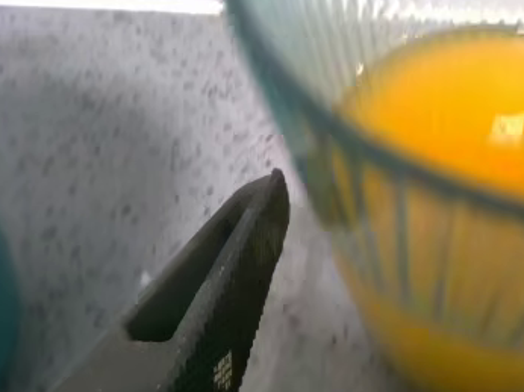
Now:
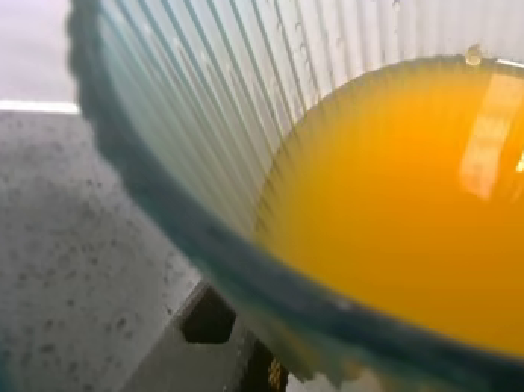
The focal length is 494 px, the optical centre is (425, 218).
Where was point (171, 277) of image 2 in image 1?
[179, 164]
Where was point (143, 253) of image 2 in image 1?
[147, 142]
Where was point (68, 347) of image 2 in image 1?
[71, 232]
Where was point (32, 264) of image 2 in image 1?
[30, 152]
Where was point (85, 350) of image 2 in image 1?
[88, 235]
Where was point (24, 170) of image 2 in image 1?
[20, 62]
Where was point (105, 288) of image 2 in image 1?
[108, 175]
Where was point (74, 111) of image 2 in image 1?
[71, 5]
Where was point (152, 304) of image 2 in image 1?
[158, 191]
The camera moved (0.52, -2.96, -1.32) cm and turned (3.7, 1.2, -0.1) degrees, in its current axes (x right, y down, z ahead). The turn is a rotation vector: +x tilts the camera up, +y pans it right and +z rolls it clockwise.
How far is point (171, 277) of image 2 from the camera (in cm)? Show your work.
In image 1: (179, 164)
Lens distortion: small
Corrected for the turn = (179, 164) rotated by (-3.7, -1.2, 0.1) degrees = (167, 195)
Parallax in y = 195 - 277 = -82 px
Pixels from centre = 195 - 218 = -23 px
Depth = (focal length * move down - pixels from centre * move ahead) / parallax = (494 * (-2.96) - (-23) * (-1.32)) / (-82) = (-1462.24 - 30.36) / (-82) = -1492.6 / (-82) = 18.2 cm
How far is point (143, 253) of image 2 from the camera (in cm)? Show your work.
In image 1: (147, 142)
Lens distortion: small
Corrected for the turn = (147, 142) rotated by (-3.7, -1.2, 0.1) degrees = (136, 173)
Parallax in y = 173 - 253 = -80 px
Pixels from centre = 173 - 218 = -45 px
Depth = (focal length * move down - pixels from centre * move ahead) / parallax = (494 * (-2.96) - (-45) * (-1.32)) / (-80) = (-1462.24 - 59.4) / (-80) = -1521.64 / (-80) = 19.0 cm
